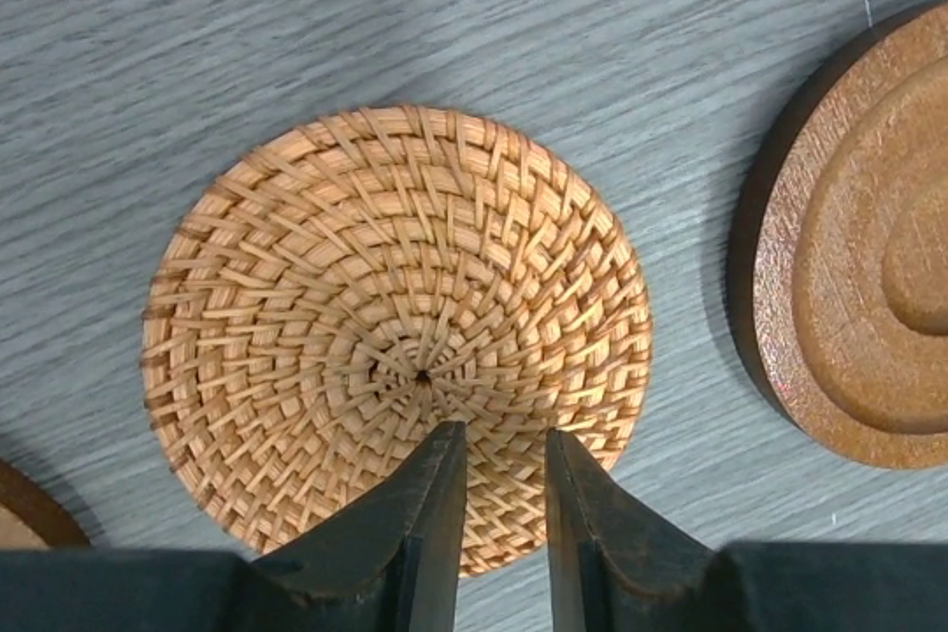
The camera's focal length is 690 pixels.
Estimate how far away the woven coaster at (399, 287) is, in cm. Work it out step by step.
Actual span ≈ 10.1 cm
Edges: (148, 306), (649, 366)
Span in pixels = √((649 − 148)² + (366 − 306)²) = 505 px
Depth = focal length × actual span / span in pixels = 690 × 10.1 / 505 = 13.8 cm
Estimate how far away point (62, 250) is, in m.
0.129
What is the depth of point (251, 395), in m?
0.139
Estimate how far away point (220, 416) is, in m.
0.138
